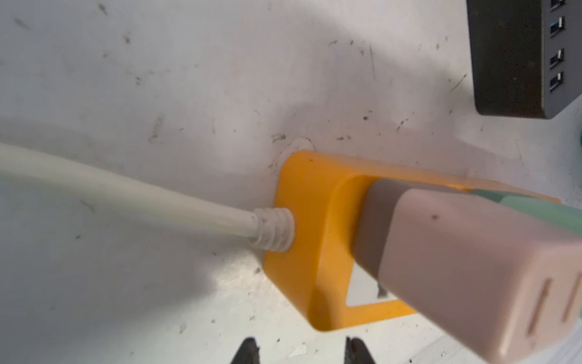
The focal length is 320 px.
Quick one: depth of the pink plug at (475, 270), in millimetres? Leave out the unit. 64
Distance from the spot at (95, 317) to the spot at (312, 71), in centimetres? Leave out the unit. 9.9
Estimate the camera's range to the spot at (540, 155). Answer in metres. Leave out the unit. 0.204
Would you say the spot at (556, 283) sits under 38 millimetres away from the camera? no
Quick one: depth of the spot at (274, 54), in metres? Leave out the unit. 0.103
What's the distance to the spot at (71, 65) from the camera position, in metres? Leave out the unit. 0.081
